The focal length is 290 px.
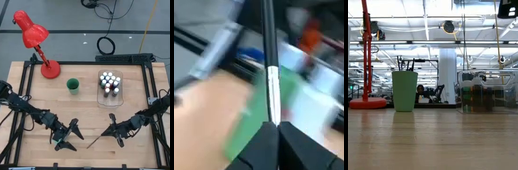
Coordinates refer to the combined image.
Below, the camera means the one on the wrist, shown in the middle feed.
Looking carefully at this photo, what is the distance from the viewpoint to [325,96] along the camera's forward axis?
0.308m

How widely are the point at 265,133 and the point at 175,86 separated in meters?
0.412

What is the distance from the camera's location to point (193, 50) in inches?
25.99

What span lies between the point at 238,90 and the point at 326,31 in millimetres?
340

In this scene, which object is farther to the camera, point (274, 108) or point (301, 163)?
point (274, 108)

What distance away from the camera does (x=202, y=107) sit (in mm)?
457

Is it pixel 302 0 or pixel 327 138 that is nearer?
pixel 302 0

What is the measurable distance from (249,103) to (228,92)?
0.205 m

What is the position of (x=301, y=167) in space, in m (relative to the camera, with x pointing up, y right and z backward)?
(-0.020, 0.010, -0.072)

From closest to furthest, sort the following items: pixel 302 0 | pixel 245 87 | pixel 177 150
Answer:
pixel 302 0, pixel 177 150, pixel 245 87

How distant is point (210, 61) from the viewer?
1.859 feet

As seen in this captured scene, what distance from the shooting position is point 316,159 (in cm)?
7.4

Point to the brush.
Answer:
[266, 40]

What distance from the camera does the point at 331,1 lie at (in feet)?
0.803

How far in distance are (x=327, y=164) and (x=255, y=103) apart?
0.275m

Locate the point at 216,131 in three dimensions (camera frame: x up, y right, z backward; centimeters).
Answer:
(-6.8, -6.2, -41.3)

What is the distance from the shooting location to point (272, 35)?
11.9 centimetres

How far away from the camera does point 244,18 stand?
0.599 meters
